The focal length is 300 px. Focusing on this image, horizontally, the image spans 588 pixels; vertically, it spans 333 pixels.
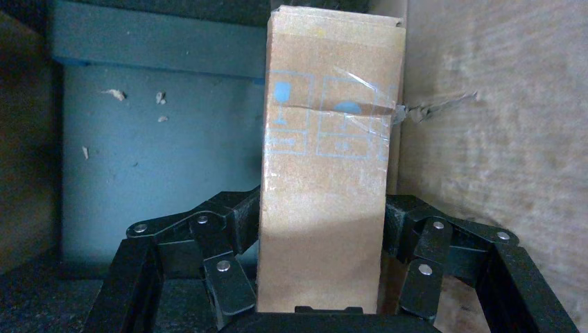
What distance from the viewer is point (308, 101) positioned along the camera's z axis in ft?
0.385

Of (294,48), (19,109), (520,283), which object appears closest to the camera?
(520,283)

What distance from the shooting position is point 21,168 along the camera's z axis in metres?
0.226

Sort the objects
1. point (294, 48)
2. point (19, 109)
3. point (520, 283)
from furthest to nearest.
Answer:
point (19, 109)
point (294, 48)
point (520, 283)

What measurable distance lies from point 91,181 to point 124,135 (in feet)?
0.154

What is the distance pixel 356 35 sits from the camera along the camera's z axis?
0.381ft

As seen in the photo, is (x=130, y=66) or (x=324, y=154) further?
(x=130, y=66)

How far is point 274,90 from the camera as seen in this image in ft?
0.381

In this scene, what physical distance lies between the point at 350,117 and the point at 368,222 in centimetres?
4.3

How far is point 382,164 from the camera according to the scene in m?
0.123

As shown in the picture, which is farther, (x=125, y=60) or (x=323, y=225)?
(x=125, y=60)

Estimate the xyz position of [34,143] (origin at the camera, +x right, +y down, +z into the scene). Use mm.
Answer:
(-201, -21, 230)

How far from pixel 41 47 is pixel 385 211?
0.894 ft

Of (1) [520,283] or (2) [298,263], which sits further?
(2) [298,263]

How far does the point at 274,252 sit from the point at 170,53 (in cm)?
19.7

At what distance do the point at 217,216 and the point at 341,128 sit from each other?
0.192 ft

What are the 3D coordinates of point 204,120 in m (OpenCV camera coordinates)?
(-0.079, -0.043, 0.260)

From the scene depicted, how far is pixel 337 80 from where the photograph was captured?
0.385ft

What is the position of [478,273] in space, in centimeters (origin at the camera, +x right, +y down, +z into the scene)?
(6.4, 3.7, 10.6)

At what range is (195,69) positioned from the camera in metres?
0.247

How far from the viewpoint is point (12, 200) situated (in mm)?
223

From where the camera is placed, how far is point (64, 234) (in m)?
0.249

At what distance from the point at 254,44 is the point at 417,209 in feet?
0.644
